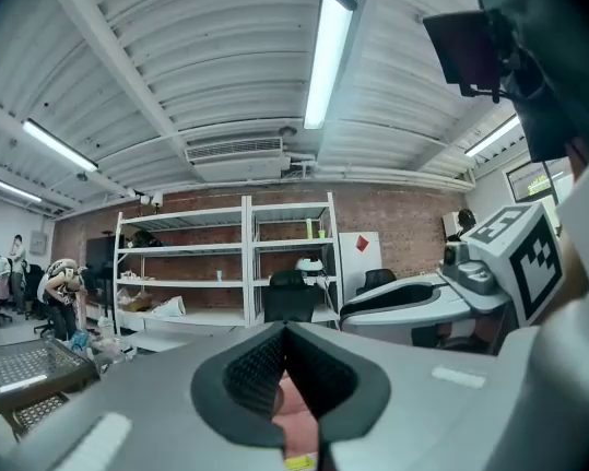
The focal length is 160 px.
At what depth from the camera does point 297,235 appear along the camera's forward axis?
246.6 cm

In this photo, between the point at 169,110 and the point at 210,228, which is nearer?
the point at 169,110

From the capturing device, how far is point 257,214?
2.050 meters

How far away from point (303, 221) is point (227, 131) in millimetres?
1638

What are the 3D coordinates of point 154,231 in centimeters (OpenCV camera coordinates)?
(-234.1, -9.0, 223.7)

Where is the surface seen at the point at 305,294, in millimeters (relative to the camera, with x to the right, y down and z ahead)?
(97, 508, 1368)

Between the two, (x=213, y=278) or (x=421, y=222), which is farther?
(x=421, y=222)

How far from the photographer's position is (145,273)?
2092 millimetres

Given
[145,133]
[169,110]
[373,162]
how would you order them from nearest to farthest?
[169,110]
[145,133]
[373,162]

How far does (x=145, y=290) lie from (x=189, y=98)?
9.329 ft

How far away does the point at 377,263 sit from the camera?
73.15 inches

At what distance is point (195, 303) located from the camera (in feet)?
6.987

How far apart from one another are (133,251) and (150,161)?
4.949 ft

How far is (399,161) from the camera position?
2.657 metres

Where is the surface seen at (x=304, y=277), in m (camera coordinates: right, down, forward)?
(0.109, 0.450, 1.751)

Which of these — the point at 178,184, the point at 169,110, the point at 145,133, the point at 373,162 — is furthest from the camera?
the point at 373,162

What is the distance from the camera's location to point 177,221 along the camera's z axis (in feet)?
6.449

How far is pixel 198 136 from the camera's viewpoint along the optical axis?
179.7cm

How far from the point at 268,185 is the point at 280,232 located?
82.0cm

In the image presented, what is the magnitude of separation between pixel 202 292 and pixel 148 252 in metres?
0.962

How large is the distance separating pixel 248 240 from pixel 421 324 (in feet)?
5.752

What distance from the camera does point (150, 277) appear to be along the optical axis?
2.091 meters

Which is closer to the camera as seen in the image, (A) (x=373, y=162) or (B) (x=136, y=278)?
(B) (x=136, y=278)
